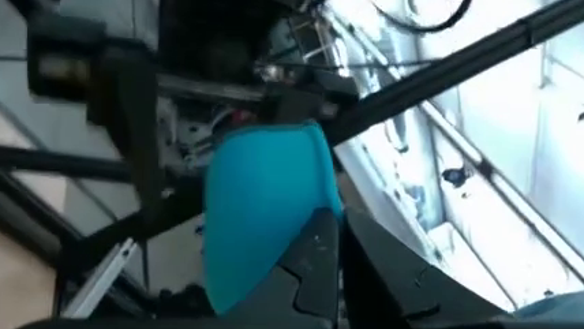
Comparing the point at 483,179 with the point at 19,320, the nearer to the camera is the point at 19,320.
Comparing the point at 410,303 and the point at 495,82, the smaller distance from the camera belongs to the point at 410,303.
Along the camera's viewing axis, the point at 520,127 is 328.4 cm out.
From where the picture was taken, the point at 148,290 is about 75.6 cm away.
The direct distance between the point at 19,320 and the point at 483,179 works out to 287.9 cm.
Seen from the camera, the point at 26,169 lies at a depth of 47.4 cm.
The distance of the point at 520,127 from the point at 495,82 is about 39.8 cm.
